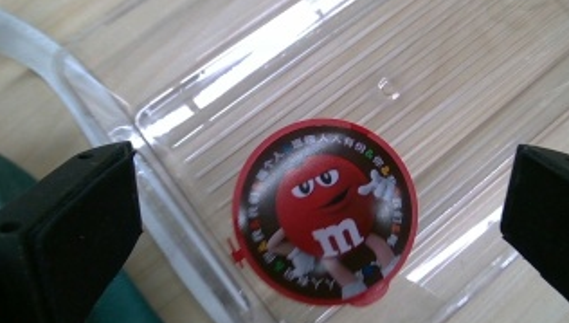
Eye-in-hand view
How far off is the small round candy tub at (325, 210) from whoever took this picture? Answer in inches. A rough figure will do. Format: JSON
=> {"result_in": 5}
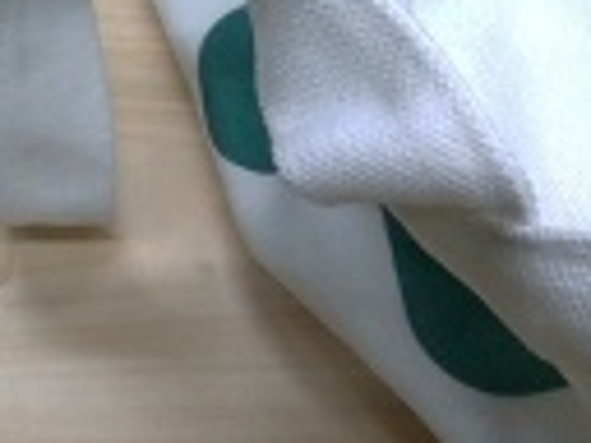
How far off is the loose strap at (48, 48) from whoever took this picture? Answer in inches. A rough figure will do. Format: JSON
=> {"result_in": 7}
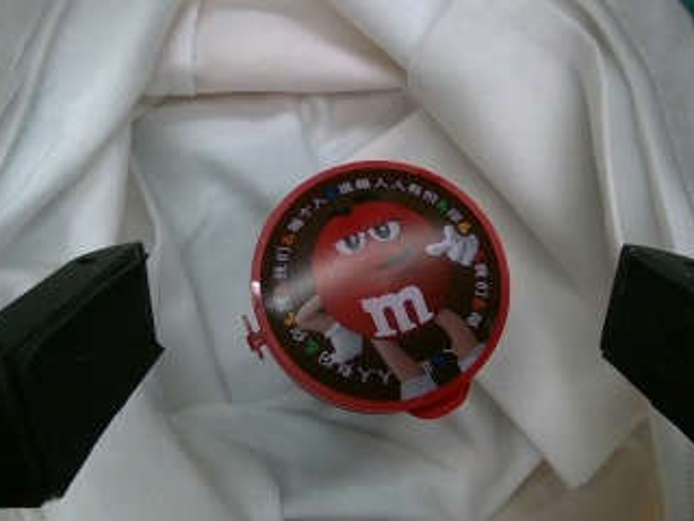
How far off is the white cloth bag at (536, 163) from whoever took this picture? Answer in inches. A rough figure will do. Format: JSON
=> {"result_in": 7}
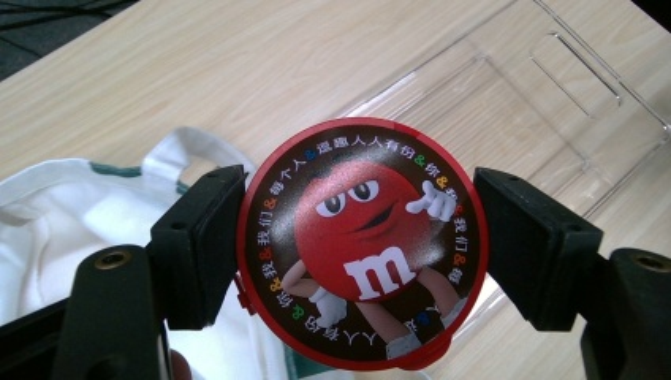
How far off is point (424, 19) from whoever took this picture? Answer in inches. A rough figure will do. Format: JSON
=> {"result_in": 14}
